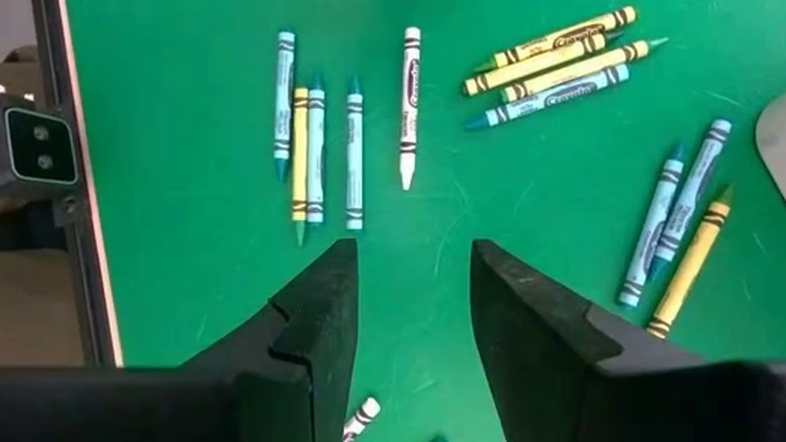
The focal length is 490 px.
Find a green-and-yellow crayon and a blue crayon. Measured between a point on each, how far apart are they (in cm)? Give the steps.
Green-and-yellow crayon: at (717, 214), depth ≈ 24.3 cm
Blue crayon: at (629, 294), depth ≈ 24.6 cm
Gap across the image ≈ 5.9 cm
Depth gap = 24.6 − 24.3 = 0.3 cm
Straight-line distance = √(gap across the image² + depth gap²) = √(5.9² + 0.3²) = 5.9 cm
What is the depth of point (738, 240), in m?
0.244
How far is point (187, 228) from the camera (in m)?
0.296
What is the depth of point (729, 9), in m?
0.259
